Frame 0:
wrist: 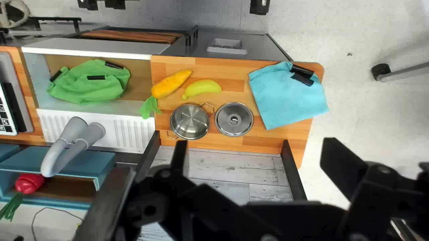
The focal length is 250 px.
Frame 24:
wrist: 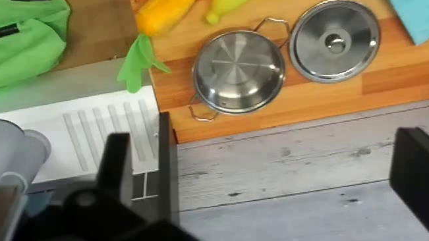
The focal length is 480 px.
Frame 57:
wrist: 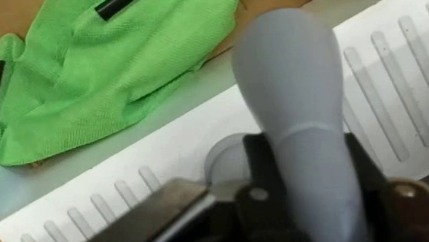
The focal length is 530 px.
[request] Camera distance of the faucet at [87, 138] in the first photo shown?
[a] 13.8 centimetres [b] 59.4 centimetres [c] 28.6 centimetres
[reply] b
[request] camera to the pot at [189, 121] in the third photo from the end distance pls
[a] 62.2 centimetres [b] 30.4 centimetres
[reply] a
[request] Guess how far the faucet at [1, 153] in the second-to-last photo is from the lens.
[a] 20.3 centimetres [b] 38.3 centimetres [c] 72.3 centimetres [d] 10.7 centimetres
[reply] b
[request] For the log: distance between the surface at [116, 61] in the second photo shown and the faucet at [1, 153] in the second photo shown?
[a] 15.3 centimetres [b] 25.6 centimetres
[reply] b
